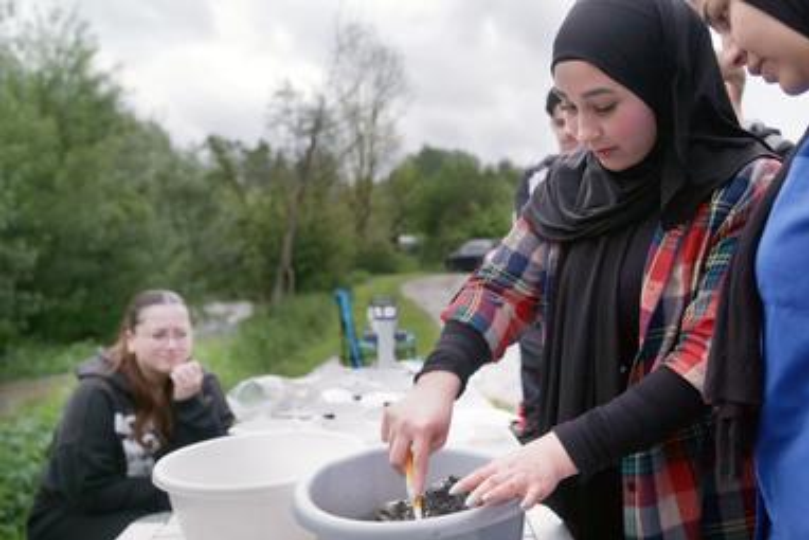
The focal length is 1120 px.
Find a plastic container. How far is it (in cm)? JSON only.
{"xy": [244, 488], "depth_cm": 189.2}
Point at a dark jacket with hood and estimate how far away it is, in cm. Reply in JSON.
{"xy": [115, 450], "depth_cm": 295.1}
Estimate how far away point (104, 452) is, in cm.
291.8
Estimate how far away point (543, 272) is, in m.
2.059
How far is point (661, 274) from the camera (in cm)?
186.4
